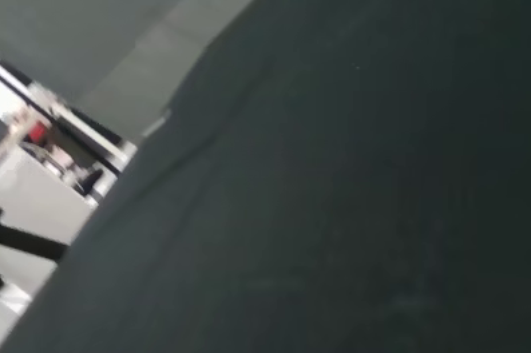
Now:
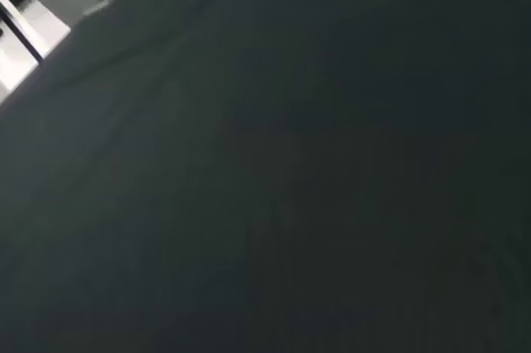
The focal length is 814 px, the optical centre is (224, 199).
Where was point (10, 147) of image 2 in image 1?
[77, 284]
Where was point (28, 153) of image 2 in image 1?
[92, 286]
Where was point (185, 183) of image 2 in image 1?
[232, 291]
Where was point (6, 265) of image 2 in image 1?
out of view
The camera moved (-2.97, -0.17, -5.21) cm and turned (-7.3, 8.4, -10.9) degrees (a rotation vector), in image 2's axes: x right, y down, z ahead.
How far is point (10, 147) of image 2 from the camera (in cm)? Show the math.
Match in image 1: (77, 284)
Lens distortion: small
Corrected for the turn = (77, 284) rotated by (7.3, -8.4, 10.9) degrees = (-53, 140)
Disparity in x = -53 - 10 = -63 px
Pixels from centre = -53 - 224 = -277 px
Depth = (focal length * move right - pixels from centre * move ahead) / disparity = (814 * (-2.97) - (-277) * (-5.21)) / (-63) = (-2417.58 - 1443.17) / (-63) = -3860.75 / (-63) = 61.3 cm
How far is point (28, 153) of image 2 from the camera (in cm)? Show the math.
Match in image 1: (92, 286)
Lens distortion: small
Corrected for the turn = (92, 286) rotated by (7.3, -8.4, 10.9) degrees = (-38, 145)
Disparity in x = -38 - 28 = -66 px
Pixels from centre = -38 - 224 = -262 px
Depth = (focal length * move right - pixels from centre * move ahead) / disparity = (814 * (-2.97) - (-262) * (-5.21)) / (-66) = (-2417.58 - 1365.02) / (-66) = -3782.6 / (-66) = 57.3 cm
